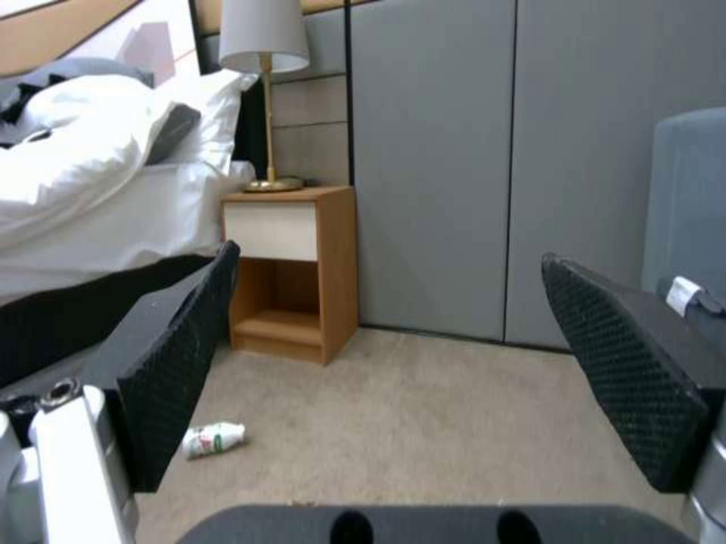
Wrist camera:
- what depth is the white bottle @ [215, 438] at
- 84.4 centimetres
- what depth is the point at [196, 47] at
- 139.5 centimetres
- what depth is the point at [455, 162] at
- 123.3 centimetres
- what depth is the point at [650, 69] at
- 102.1 centimetres
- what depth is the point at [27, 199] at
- 71.7 centimetres
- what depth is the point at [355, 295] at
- 139.7 centimetres
